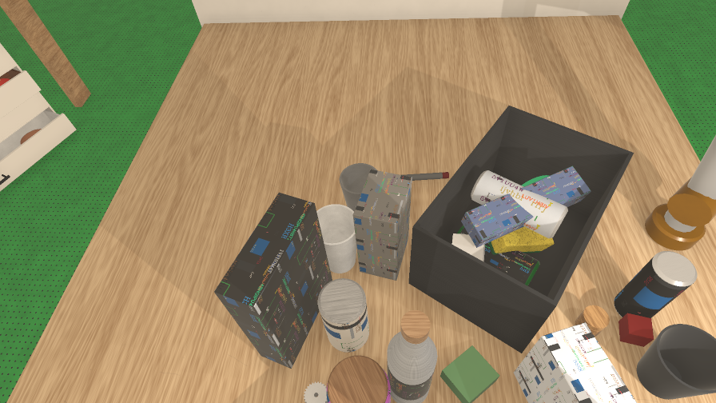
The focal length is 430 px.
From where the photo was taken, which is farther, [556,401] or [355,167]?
[355,167]

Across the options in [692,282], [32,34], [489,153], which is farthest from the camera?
[32,34]

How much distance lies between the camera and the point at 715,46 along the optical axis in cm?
208.1

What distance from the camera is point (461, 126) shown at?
945 millimetres

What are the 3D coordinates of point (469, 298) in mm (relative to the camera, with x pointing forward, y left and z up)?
(628, -163, -142)

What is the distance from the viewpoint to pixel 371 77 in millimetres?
1071

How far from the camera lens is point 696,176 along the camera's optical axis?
648mm

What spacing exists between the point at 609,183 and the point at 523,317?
0.295 m

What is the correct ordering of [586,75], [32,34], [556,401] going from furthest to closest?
[32,34], [586,75], [556,401]

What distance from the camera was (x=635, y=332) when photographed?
0.620 meters

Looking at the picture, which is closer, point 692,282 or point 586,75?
point 692,282

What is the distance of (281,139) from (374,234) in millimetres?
419

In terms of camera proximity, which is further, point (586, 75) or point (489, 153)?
point (586, 75)

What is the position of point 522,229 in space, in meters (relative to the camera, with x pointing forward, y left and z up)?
(0.685, -0.261, -0.044)

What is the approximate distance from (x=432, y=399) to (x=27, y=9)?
2158 millimetres

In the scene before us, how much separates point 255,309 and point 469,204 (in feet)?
1.569

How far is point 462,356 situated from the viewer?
2.024ft

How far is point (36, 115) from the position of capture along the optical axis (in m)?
1.889

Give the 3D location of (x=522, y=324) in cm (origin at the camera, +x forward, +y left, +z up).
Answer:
(58.5, -22.3, -16.7)

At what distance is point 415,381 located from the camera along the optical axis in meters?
0.506

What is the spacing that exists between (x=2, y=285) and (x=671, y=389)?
190.4 centimetres

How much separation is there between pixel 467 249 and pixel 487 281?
9.4cm

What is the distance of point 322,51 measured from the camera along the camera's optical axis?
1.151m
